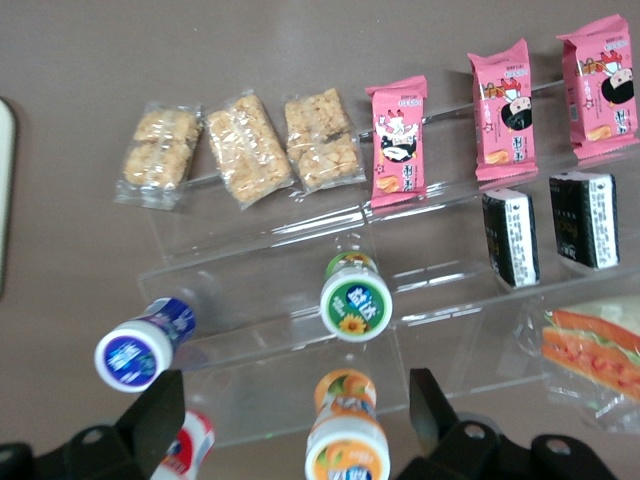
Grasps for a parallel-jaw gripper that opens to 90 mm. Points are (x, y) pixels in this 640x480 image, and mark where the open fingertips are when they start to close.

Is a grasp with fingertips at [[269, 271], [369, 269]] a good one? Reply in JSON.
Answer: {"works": false, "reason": "finger_hits_object"}

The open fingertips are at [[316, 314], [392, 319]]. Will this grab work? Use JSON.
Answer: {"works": true}

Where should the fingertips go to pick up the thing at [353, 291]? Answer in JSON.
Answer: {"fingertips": [[308, 299], [400, 290]]}

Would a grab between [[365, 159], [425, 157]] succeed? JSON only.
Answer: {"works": true}

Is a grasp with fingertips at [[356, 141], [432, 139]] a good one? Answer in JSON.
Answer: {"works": true}

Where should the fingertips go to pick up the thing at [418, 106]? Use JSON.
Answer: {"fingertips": [[360, 151], [427, 146]]}

